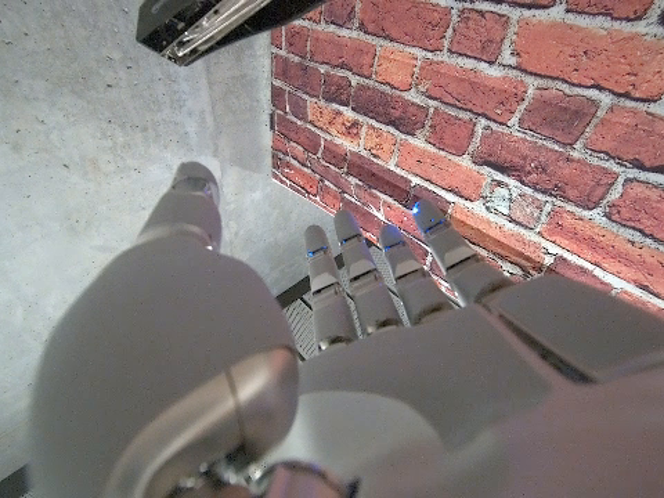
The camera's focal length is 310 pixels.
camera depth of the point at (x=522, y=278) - 558 mm.
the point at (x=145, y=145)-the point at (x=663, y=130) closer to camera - The point at (x=663, y=130).
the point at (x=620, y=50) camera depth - 382 mm.
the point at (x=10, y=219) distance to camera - 646 mm.
